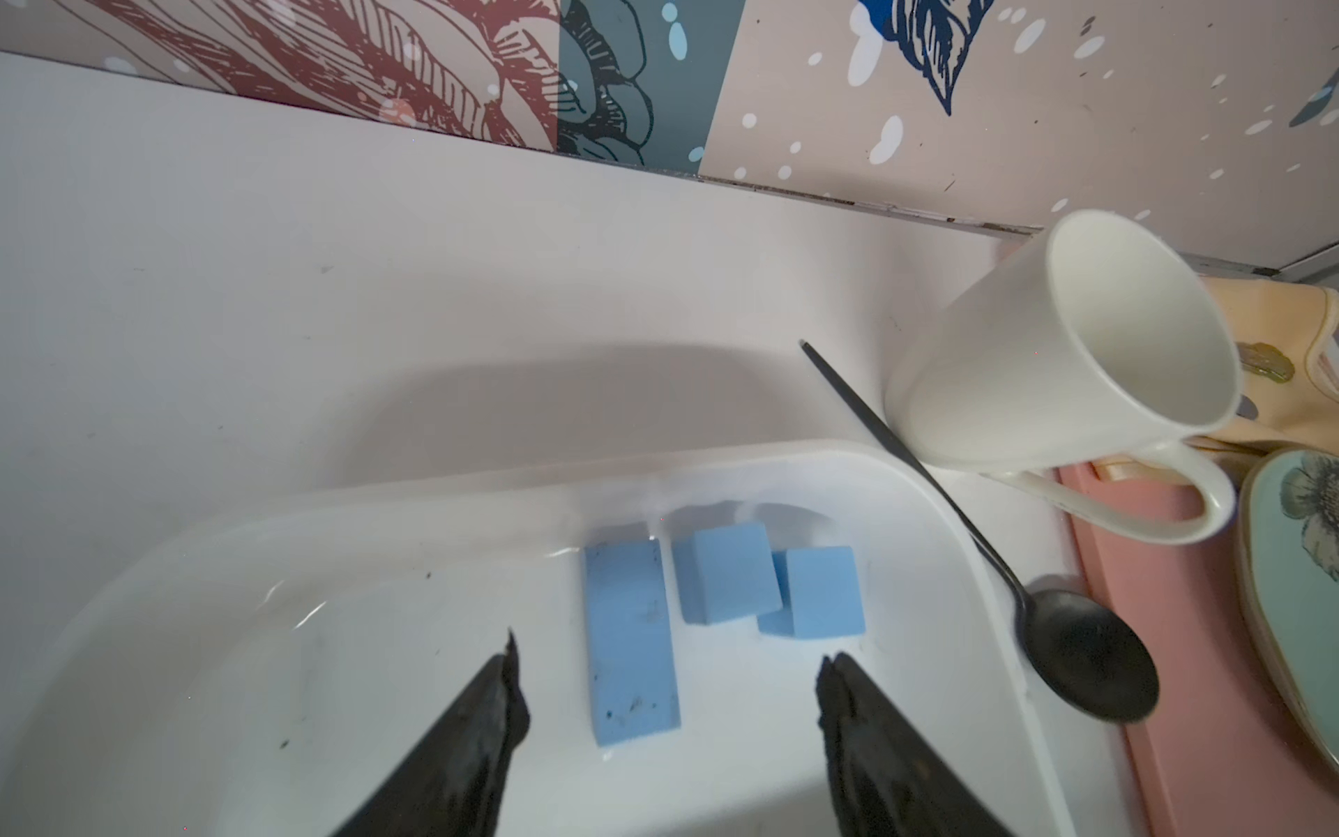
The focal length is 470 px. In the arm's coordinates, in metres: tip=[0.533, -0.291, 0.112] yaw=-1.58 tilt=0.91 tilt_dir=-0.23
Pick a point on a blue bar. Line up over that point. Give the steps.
Blue bar: at (630, 645)
Where the gripper would land: (607, 654)
Offset right in the image ~ 0.008 m
Offset up in the image ~ 0.003 m
Image right, in the arm's axes = (cos(yaw), sin(yaw)) = (cos(-1.58), sin(-1.58)) = (-0.009, -1.000)
Image up, in the arm's axes = (-sin(yaw), cos(yaw)) = (1.000, -0.009)
Move = offset right * image right + offset up * image up = 0.008 * (-0.009, -1.000) + 0.003 * (1.000, -0.009) = (0.003, -0.008) m
New position = tip + move = (0.533, -0.291) + (0.003, -0.008) = (0.536, -0.299) m
Length of the move = sqrt(0.003**2 + (-0.008)**2) = 0.009 m
Lined up already (within 0.02 m)? 0.009 < 0.02, so yes
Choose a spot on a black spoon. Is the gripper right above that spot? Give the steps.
Black spoon: at (1093, 660)
Where the gripper would land: (607, 654)
Offset right in the image ~ 0.217 m
Offset up in the image ~ -0.006 m
Image right, in the arm's axes = (cos(yaw), sin(yaw)) = (cos(-1.58), sin(-1.58)) = (-0.009, -1.000)
Image up, in the arm's axes = (-sin(yaw), cos(yaw)) = (1.000, -0.009)
Move = offset right * image right + offset up * image up = 0.217 * (-0.009, -1.000) + (-0.006) * (1.000, -0.009) = (-0.008, -0.217) m
New position = tip + move = (0.533, -0.291) + (-0.008, -0.217) = (0.525, -0.508) m
Length of the move = sqrt((-0.008)**2 + (-0.217)**2) = 0.217 m
Lined up (within 0.02 m)? 0.217 >= 0.02, so no
